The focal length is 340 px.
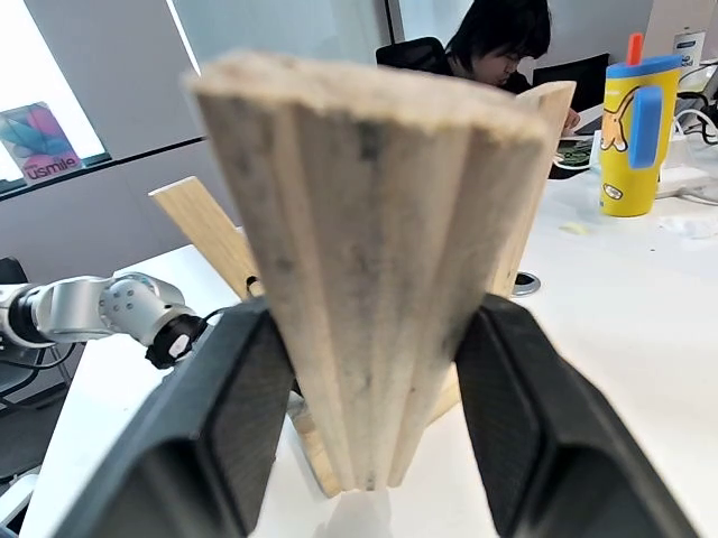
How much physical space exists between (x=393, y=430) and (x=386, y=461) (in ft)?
0.095

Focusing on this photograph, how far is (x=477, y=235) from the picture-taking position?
61mm

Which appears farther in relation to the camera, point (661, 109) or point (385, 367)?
point (661, 109)

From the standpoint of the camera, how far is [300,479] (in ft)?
0.923

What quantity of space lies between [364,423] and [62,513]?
14.52 inches

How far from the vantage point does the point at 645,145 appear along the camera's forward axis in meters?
0.448

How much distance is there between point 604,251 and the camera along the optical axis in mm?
456

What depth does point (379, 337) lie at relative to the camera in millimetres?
73

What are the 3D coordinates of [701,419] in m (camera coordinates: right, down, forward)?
(0.247, 0.099, 0.244)

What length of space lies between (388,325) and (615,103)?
57.6cm

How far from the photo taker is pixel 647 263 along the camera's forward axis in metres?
0.413

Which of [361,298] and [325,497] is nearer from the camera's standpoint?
[361,298]

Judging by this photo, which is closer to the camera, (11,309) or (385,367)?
(385,367)

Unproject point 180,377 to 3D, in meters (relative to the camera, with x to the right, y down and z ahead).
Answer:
(-0.032, 0.016, 0.059)

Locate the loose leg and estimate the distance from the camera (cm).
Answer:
[359,259], 6.0 cm

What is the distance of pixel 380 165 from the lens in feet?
0.170

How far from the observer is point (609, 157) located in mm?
499

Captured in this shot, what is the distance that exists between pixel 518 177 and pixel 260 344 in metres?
0.056
